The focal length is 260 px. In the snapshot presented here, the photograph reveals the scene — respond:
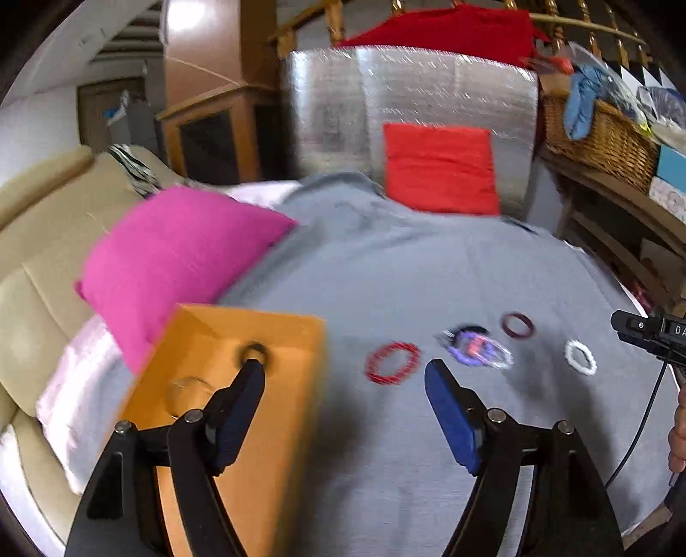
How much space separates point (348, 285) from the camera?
1.383ft

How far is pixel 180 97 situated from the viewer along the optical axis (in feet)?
2.138

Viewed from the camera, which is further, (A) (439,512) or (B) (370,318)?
(B) (370,318)

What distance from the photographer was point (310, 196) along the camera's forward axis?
61.6cm

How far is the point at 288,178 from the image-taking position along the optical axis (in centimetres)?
104.4

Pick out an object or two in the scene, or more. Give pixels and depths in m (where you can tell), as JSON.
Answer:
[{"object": "wicker basket", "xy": [600, 142]}, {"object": "red cushion", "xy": [437, 167], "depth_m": 0.764}, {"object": "red bead bracelet", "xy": [392, 362]}, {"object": "dark red ring", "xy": [518, 326]}, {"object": "beige sofa", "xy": [39, 240]}, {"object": "silver foil panel", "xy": [335, 107], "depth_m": 0.822}]

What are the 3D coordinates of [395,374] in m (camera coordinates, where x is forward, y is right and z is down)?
(0.287, 0.060, 0.090)

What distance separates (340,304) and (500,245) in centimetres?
41.1

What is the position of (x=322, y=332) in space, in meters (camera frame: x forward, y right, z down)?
(0.248, -0.019, 0.035)

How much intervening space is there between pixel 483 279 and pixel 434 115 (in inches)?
29.14

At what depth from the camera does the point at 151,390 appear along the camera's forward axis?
231 mm

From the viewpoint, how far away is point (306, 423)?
19.8 centimetres

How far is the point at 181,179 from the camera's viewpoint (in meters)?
0.773

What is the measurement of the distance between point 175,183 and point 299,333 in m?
0.831

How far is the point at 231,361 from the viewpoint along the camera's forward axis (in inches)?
11.66

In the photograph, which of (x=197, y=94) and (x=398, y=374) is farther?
(x=197, y=94)

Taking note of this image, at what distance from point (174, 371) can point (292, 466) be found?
210 mm

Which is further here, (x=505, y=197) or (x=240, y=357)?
(x=505, y=197)
